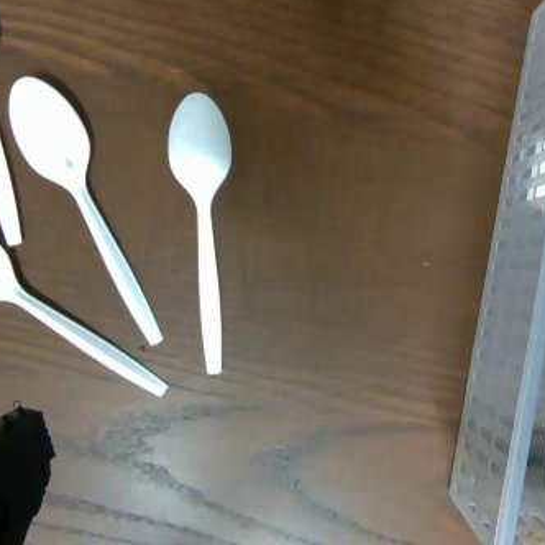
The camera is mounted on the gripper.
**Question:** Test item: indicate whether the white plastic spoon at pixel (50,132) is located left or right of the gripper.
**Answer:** left

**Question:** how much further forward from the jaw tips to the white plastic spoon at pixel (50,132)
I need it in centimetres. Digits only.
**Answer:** 23.7

